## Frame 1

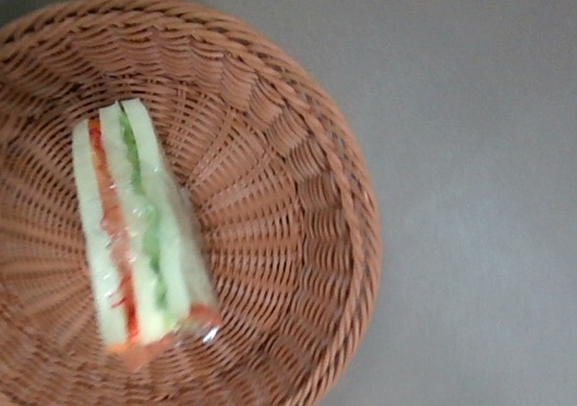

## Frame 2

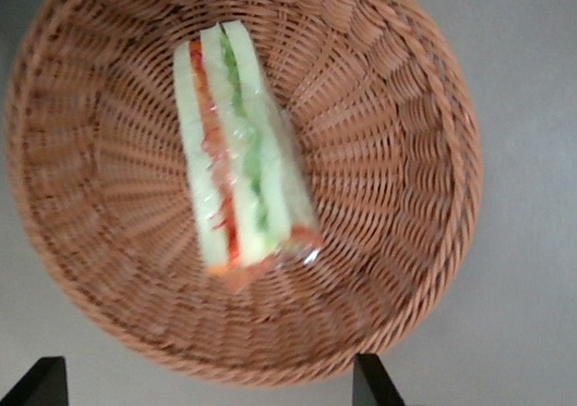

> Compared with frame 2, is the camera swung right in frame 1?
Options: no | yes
yes
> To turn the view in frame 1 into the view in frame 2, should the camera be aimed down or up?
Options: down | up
down
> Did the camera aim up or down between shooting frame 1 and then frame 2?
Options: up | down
down
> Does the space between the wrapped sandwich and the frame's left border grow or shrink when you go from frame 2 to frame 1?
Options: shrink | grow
shrink
